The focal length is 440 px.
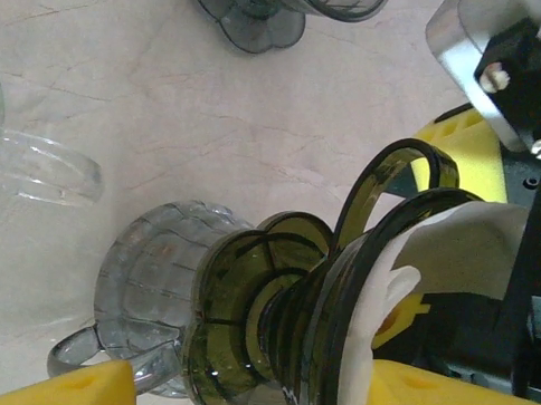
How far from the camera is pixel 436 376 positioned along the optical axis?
0.265 feet

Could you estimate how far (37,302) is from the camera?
211 mm

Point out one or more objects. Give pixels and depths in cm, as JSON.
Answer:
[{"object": "green dripper", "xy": [262, 318], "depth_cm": 16.7}]

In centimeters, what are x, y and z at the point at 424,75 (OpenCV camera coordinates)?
(14.4, -11.9, 42.4)

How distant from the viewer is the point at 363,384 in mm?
92

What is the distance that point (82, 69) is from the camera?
0.755ft

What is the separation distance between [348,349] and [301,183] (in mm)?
231

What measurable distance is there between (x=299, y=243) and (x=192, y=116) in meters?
0.125

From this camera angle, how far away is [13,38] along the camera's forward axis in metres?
0.210

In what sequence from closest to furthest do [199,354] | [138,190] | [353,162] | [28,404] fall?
[28,404]
[199,354]
[138,190]
[353,162]

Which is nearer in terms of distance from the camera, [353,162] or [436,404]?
[436,404]

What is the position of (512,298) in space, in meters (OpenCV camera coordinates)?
(0.058, 0.023, 0.107)

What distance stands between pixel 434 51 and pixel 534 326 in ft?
0.229

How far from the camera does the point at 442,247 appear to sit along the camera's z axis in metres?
0.119

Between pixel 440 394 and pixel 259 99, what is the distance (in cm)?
25.4

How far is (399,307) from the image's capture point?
0.122 m

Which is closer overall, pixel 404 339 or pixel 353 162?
pixel 404 339

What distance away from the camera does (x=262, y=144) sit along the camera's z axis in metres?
0.302
